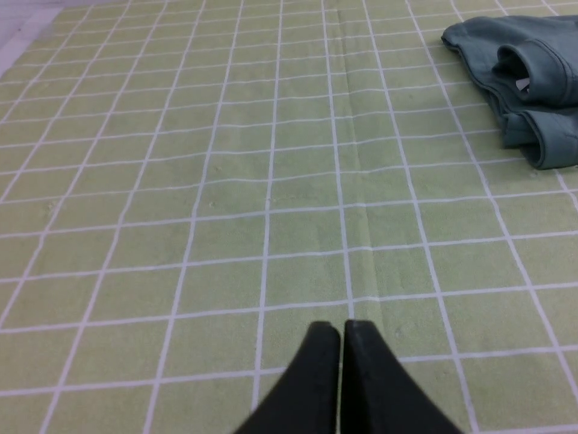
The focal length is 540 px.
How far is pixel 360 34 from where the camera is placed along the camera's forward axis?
57.9 centimetres

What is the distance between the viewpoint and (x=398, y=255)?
1.033ft

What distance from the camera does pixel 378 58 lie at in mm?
530

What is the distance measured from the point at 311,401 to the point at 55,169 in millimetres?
396

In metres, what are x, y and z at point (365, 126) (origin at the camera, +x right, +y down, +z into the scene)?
(0.061, -0.072, 0.432)

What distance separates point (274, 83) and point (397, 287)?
0.278 metres

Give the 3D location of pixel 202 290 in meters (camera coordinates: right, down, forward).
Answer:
(-0.049, 0.042, 0.311)

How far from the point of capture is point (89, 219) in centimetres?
37.4

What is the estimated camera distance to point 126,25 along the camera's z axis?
2.178 feet

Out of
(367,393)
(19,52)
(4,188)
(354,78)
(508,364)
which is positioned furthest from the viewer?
(19,52)

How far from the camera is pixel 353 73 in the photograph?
0.511 metres

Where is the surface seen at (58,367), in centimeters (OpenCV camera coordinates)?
(-11.5, 7.5, 28.2)

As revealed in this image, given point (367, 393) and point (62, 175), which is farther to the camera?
point (62, 175)

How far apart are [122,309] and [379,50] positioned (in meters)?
0.370

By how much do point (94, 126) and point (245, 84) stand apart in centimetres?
13.6

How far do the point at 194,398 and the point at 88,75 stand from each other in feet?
1.336

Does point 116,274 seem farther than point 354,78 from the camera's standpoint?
No

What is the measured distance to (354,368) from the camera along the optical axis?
0.093 metres

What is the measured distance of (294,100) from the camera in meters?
0.479

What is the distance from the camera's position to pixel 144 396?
263mm

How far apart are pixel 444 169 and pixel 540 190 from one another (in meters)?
0.065

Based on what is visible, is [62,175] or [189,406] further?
[62,175]

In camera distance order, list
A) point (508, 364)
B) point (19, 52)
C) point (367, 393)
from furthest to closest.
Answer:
point (19, 52) → point (508, 364) → point (367, 393)
